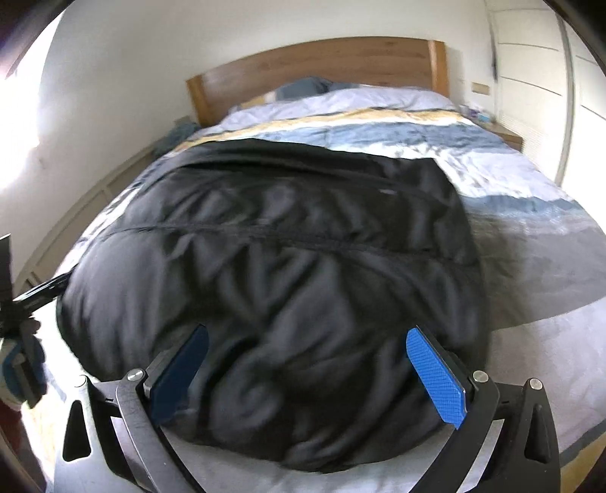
**Question:** depth of the point at (266, 149)
**Answer:** Approximately 0.224 meters.

**Question:** Can you tell how far the point at (369, 122) is from the camera?
**Answer:** Approximately 0.847 meters.

**Question:** What's the distance to the point at (360, 145) from the camera position?
**Answer:** Approximately 0.633 meters.

**Question:** What is the depth value of the point at (499, 327)?
**Answer:** Approximately 0.183 meters.

**Question:** What is the depth value of the point at (369, 126)?
**Answer:** Approximately 0.787 meters.

**Question:** camera to the point at (206, 118) distance pls
**Answer:** Approximately 1.452 meters.

**Question:** How much distance separates the camera from the point at (166, 388)?
**Answer:** Approximately 0.061 meters.

